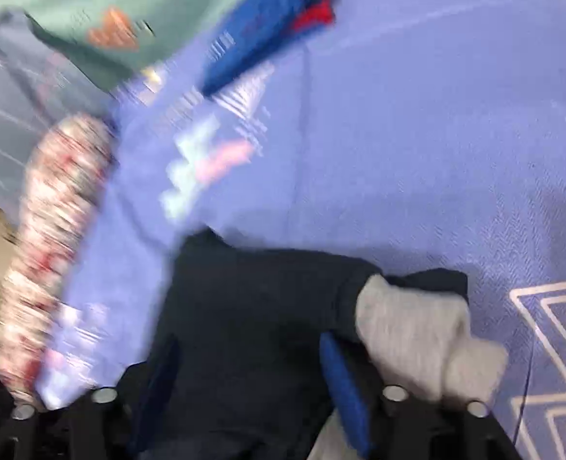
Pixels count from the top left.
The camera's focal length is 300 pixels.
Comparing the surface at (x=325, y=50) with the surface at (x=196, y=170), the object at greater depth is the surface at (x=196, y=170).
The depth of the surface at (x=381, y=142) is 209 mm.
Along the camera's viewing axis, the surface at (x=276, y=11) is 314 mm out.
Of the surface at (x=295, y=34) and the surface at (x=364, y=41), the more remote from the camera is the surface at (x=295, y=34).
